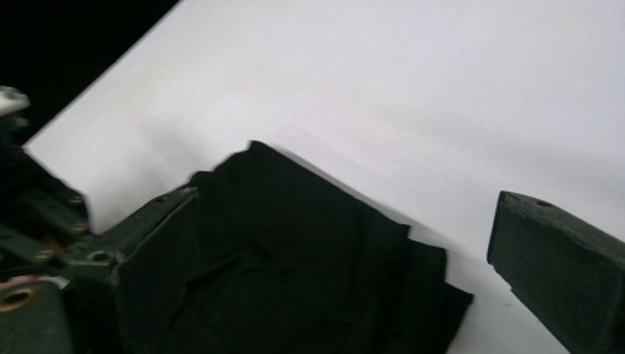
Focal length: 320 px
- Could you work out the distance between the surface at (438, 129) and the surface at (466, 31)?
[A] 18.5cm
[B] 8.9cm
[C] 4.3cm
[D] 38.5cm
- B
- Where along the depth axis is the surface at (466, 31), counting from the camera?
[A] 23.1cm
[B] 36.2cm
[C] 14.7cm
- A
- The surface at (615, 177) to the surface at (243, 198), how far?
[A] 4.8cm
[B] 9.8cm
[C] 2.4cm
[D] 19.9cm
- D
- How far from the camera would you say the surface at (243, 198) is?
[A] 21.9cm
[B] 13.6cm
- A
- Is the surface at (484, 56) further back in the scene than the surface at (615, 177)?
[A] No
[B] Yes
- B
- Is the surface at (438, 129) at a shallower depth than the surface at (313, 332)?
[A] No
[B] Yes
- A
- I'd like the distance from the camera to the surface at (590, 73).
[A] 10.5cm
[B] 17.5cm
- B
